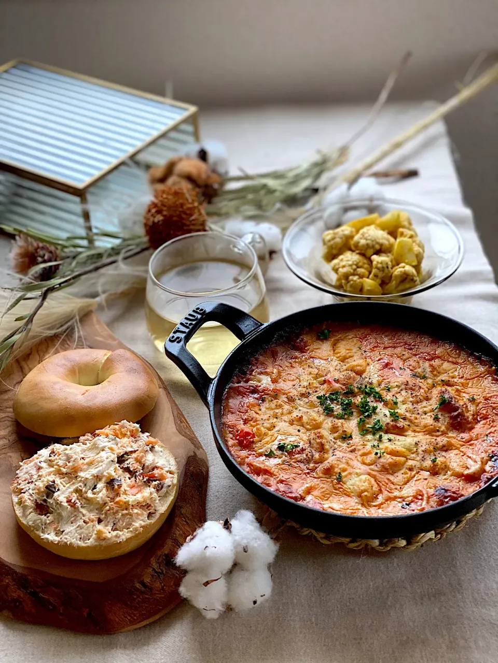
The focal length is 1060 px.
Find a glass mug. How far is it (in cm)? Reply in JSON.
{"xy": [205, 283], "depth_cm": 78.8}
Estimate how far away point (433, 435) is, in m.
0.661
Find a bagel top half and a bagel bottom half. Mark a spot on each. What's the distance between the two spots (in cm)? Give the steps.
Bagel top half: pixel (84, 392), depth ≈ 69.9 cm
Bagel bottom half: pixel (97, 492), depth ≈ 62.1 cm
Offset in the image plane ≈ 5.8 cm
Depth offset = 69.9 − 62.1 = 7.8 cm
Total distance = √(offset in the image plane² + depth offset²) = √(5.8² + 7.8²) = 9.7 cm
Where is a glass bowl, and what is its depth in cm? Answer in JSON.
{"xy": [335, 215], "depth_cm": 86.5}
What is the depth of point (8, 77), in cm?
94.7
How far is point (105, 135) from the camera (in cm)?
90.2
